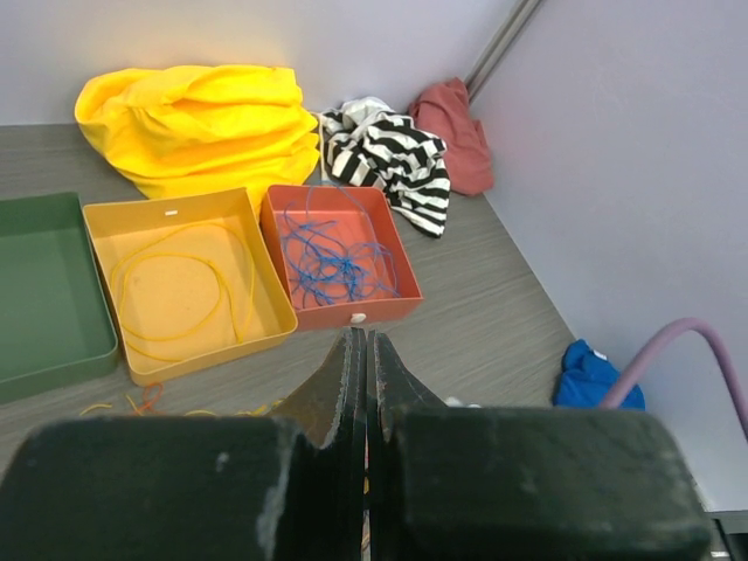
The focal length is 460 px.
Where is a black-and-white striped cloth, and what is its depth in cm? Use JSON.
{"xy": [375, 146], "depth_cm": 74.4}
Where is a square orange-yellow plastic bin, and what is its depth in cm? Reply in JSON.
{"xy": [199, 298], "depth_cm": 56.2}
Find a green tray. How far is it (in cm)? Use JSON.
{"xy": [59, 338], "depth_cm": 48.3}
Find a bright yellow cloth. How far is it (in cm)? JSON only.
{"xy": [182, 129], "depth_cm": 54.4}
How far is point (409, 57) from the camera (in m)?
0.79
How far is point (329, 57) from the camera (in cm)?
71.4
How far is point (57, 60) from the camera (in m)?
0.54
